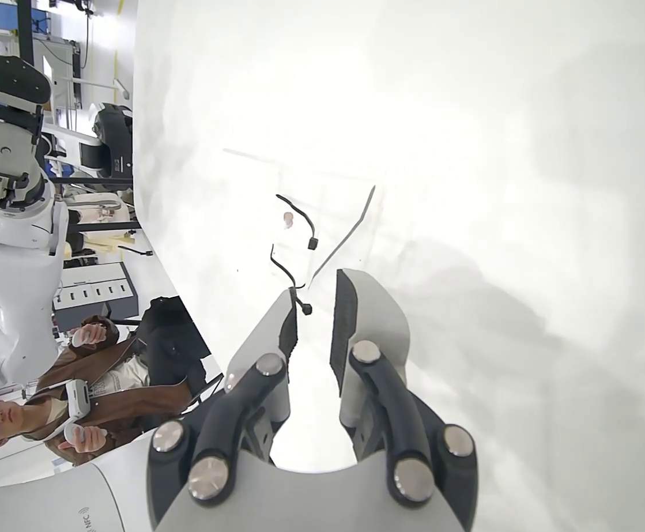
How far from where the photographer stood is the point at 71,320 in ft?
7.209

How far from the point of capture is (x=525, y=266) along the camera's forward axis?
10.4 centimetres

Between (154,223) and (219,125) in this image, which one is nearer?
(219,125)

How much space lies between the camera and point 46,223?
0.379m

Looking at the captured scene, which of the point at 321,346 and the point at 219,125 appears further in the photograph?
the point at 219,125

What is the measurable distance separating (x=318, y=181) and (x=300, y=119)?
43 mm

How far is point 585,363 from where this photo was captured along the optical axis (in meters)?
0.094

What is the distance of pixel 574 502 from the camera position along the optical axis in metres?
0.099

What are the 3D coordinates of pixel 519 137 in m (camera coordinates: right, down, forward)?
(0.073, -0.048, 0.099)

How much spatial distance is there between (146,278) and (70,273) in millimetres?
746

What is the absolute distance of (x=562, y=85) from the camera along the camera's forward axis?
8.7 centimetres

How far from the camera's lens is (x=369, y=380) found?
75mm

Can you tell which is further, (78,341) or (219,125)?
(78,341)

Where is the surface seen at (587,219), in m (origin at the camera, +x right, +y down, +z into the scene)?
(0.091, -0.016, 0.089)

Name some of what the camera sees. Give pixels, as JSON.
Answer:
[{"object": "clear sheet", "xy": [336, 203]}]

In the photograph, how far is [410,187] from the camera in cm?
13.3

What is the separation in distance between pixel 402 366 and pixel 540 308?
2.57 inches

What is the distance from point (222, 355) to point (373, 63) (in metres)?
0.328
